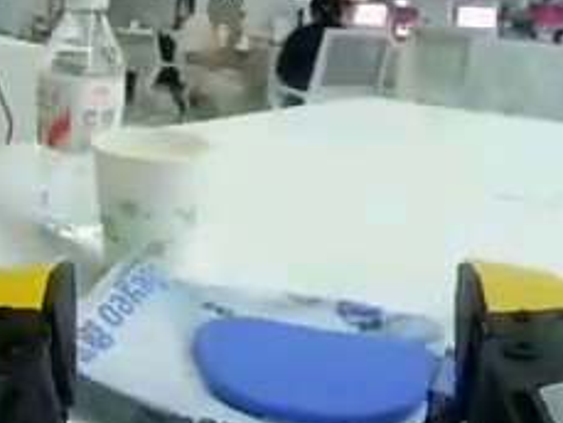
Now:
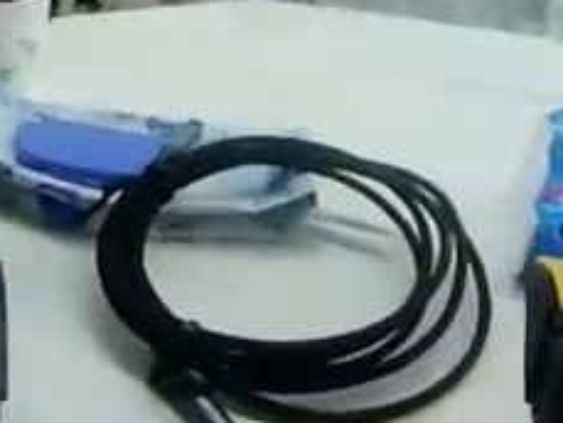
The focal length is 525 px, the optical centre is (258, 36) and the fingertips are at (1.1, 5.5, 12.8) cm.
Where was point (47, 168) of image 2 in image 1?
[258, 413]
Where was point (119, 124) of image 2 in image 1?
[306, 316]
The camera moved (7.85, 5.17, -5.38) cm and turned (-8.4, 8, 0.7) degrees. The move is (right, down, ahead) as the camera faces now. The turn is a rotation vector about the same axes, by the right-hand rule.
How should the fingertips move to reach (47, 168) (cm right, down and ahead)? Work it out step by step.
Match in image 1: (258, 413)
Lens distortion: too large to triangulate
Depth by eye ≈ 22.5 cm
Right of the camera ≈ -9.8 cm
Down from the camera ≈ 6.1 cm
From the fingertips = (right, down, depth) - fingertips = (-9.8, 6.1, 22.5) - (1.1, 5.5, 12.8) = (-10.9, 0.6, 9.7) cm
If I closed now, would that point be between the fingertips? no
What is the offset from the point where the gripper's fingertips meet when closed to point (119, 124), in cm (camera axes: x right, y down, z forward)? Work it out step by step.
Match in image 1: (306, 316)
Lens distortion: too large to triangulate
Depth by eye ≈ 30.5 cm
Right of the camera ≈ -8.4 cm
Down from the camera ≈ 5.3 cm
From the fingertips = (right, down, depth) - fingertips = (-8.4, 5.3, 30.5) - (1.1, 5.5, 12.8) = (-9.5, -0.2, 17.7) cm
If I closed now, would that point be between the fingertips? no
